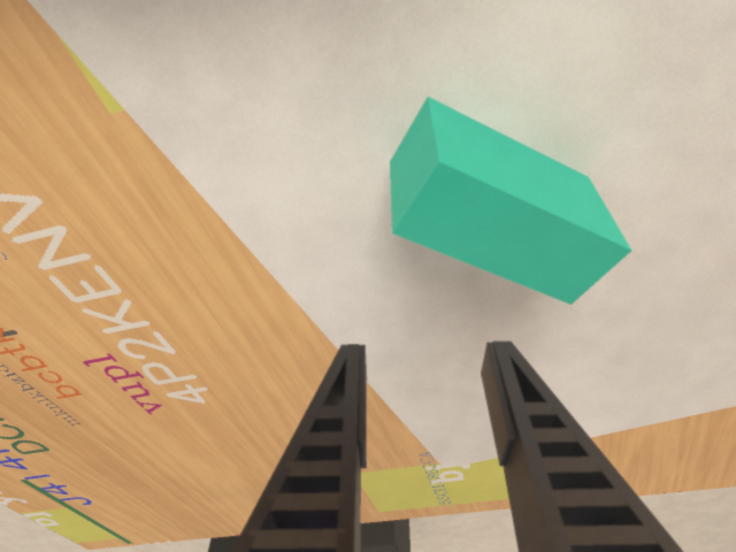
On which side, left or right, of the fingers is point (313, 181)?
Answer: left
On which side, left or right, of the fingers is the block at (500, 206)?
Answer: right
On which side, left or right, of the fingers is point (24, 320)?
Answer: left
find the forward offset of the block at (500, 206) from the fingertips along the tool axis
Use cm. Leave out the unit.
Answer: 3.4
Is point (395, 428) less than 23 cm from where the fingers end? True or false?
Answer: true
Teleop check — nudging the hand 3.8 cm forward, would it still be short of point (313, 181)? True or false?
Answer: true
